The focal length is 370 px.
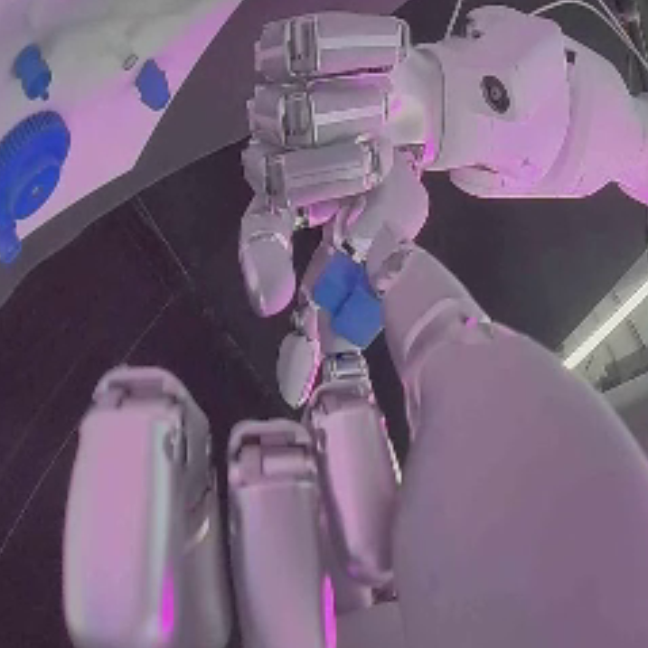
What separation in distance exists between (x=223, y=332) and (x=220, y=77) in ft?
2.236

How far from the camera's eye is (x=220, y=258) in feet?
3.146

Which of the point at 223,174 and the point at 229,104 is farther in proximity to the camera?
the point at 223,174

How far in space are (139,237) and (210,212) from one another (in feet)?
0.592

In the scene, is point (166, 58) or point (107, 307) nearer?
point (166, 58)

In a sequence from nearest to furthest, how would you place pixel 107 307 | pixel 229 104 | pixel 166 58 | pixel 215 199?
pixel 166 58 < pixel 229 104 < pixel 107 307 < pixel 215 199

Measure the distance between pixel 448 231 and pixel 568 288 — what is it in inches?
19.67

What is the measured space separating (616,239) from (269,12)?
132.1cm

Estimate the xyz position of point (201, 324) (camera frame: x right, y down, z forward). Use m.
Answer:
(-0.308, -0.004, 0.920)

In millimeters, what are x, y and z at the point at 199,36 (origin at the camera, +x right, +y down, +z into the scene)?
(-102, -170, 247)

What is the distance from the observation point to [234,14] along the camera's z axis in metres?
0.256

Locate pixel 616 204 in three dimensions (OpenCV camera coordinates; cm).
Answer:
(99.4, -38.0, 98.5)

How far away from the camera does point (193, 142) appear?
449mm

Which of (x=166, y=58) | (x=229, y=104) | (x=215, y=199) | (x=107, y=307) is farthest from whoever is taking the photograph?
(x=215, y=199)

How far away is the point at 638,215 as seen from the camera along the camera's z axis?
99.5 centimetres

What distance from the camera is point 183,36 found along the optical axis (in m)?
0.230

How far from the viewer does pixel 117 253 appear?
811mm

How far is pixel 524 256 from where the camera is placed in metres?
1.033

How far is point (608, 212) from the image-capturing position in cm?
99.5

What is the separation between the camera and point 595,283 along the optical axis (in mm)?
1077

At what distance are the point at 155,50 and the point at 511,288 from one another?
110.6cm

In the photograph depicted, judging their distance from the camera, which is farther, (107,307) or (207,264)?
(207,264)

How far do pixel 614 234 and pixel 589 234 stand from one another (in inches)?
4.96
